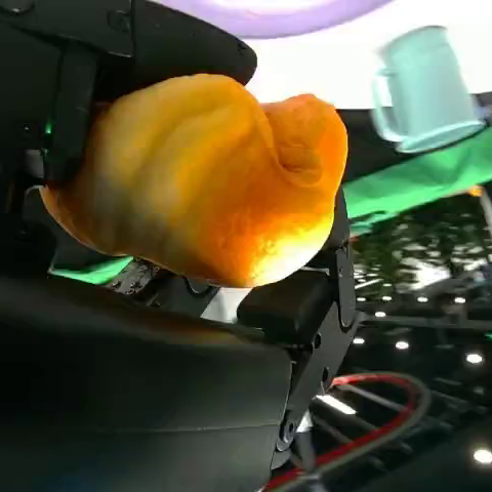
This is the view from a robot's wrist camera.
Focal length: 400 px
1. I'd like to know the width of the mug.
~86 mm
